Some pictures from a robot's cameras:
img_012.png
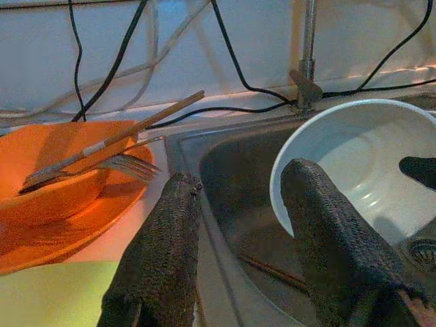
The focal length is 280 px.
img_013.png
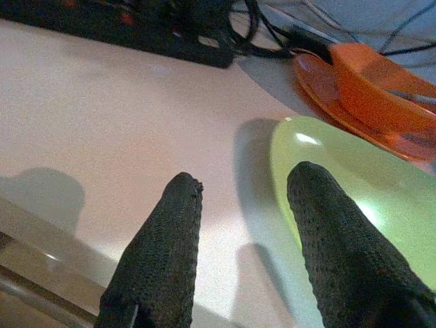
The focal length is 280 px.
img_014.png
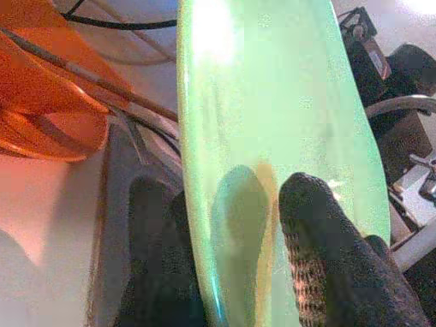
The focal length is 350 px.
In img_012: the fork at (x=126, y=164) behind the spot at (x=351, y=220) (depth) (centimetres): 16.5
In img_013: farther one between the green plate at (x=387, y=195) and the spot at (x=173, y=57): spot at (x=173, y=57)
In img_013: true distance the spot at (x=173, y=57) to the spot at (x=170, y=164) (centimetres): 16.8
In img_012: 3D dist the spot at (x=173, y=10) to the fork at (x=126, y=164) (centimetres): 28.4
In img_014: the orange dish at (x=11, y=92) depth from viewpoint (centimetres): 22.1
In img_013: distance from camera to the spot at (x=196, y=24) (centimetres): 29.0
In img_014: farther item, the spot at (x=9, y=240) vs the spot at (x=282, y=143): spot at (x=9, y=240)
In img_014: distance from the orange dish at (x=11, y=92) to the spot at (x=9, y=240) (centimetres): 10.2
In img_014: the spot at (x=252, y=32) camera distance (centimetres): 13.2
